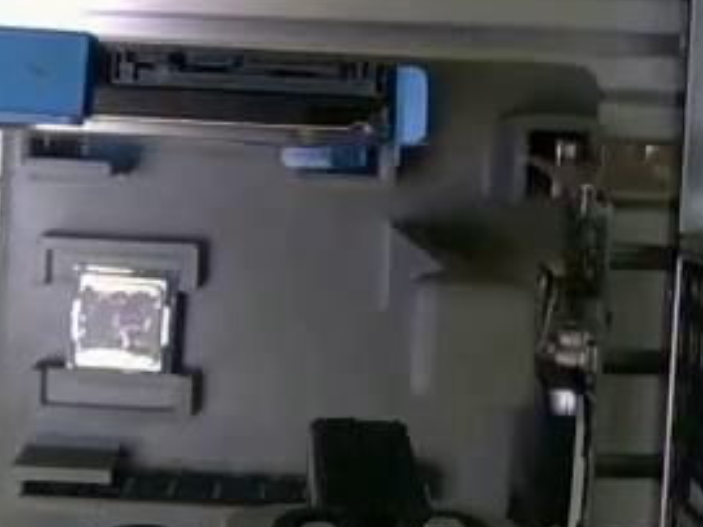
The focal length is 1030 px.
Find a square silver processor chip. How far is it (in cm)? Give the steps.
Pixel: (120, 307)
Edge pixels: (71, 319), (169, 319)
Apparent span = 169 − 71 = 98 px
Actual span ≈ 3.4 cm
Distance from the camera = focal length × actual span / apparent span = 1030 × 3.4 / 98 = 35.7 cm
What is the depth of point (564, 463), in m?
0.302
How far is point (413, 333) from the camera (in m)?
0.240
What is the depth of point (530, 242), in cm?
37.4
